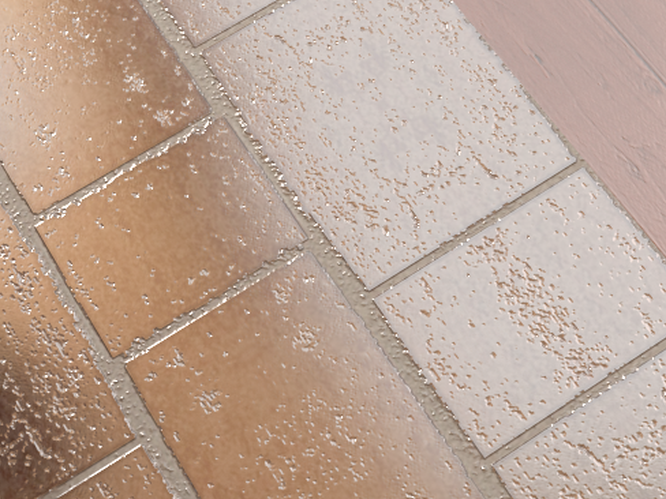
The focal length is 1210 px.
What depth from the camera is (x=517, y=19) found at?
2.06m

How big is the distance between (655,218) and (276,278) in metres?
0.60

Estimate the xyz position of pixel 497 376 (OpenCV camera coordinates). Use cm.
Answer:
(24, 19, 185)

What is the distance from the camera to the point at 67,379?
72.4 inches

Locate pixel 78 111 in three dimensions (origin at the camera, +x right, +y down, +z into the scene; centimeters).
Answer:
(-43, -23, 199)

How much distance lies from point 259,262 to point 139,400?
0.28m

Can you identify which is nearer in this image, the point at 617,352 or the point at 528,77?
the point at 617,352

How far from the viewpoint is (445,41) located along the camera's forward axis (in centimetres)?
204

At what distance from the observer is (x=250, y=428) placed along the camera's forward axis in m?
1.82

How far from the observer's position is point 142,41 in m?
2.03

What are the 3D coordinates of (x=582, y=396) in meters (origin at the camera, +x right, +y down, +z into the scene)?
(0.37, 0.21, 1.85)

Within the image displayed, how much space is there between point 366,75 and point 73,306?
614 mm

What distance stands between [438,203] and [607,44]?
0.41 m

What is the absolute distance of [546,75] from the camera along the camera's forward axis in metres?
2.02

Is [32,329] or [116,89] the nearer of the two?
[32,329]

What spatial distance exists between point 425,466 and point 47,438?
0.56 meters

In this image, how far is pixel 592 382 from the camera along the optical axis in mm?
1853

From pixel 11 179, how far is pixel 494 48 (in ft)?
2.73

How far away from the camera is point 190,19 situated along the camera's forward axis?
2050mm

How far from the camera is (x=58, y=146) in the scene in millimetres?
1966

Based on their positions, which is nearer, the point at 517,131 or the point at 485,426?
the point at 485,426
